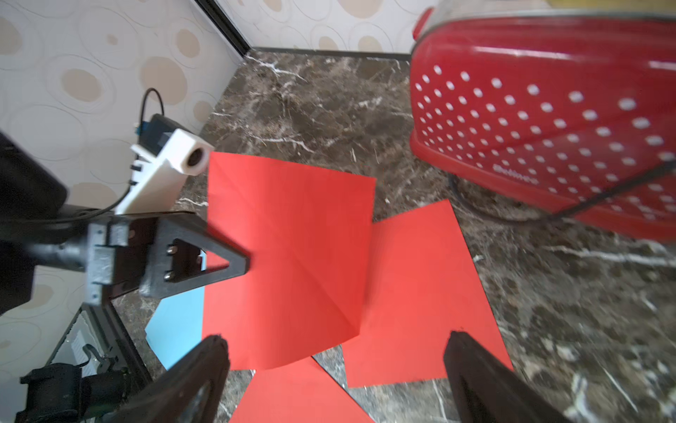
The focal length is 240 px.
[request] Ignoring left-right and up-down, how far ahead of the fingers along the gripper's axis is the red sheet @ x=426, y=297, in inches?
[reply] 6 in
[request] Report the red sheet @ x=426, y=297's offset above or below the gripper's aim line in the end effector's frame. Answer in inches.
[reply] 5 in down
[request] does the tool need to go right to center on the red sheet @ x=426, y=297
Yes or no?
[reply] Yes
